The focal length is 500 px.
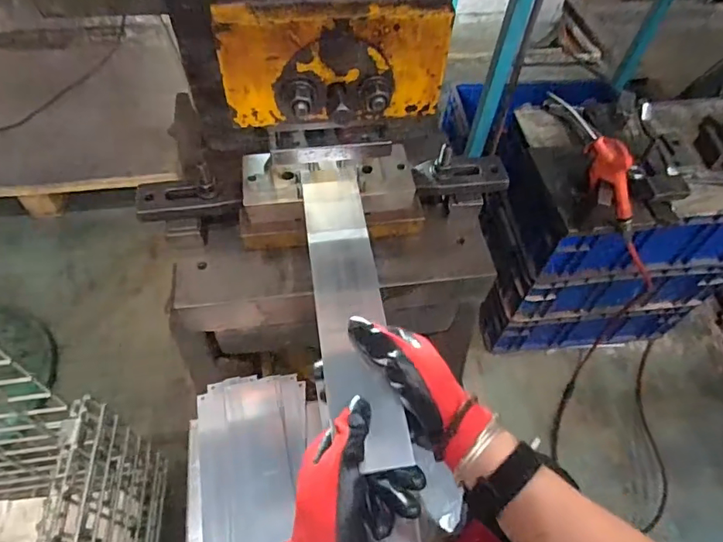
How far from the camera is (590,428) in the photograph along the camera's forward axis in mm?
1180

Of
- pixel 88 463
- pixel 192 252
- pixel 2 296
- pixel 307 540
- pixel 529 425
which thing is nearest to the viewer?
pixel 307 540

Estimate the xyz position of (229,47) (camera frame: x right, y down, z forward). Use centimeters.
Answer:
(-9.1, -15.5, 34.8)

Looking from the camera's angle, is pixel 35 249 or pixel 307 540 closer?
pixel 307 540

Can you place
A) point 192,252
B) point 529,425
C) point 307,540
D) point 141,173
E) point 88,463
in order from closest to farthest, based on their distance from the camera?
1. point 307,540
2. point 192,252
3. point 88,463
4. point 529,425
5. point 141,173

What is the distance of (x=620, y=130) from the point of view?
951 millimetres

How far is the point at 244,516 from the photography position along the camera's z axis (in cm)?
55.0

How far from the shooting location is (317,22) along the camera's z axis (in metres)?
0.342

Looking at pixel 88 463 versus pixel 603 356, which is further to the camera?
pixel 603 356

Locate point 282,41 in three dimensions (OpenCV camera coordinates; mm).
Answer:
(-55, -160, 350)

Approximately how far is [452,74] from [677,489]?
143.9 cm

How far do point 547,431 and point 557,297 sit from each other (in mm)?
321

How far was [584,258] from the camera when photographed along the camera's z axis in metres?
0.939

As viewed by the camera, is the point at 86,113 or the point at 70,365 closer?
the point at 70,365

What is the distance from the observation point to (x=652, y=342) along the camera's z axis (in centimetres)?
129.3

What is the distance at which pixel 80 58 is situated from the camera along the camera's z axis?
5.042 feet

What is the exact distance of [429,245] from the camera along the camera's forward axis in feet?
1.991

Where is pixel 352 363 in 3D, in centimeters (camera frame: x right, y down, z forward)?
(-0.8, 8.0, 43.5)

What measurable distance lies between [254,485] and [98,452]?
0.973 ft

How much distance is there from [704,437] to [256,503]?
3.561 feet

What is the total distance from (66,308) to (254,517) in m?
0.977

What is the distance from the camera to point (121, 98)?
1.424m

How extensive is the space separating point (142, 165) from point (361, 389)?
1311 mm
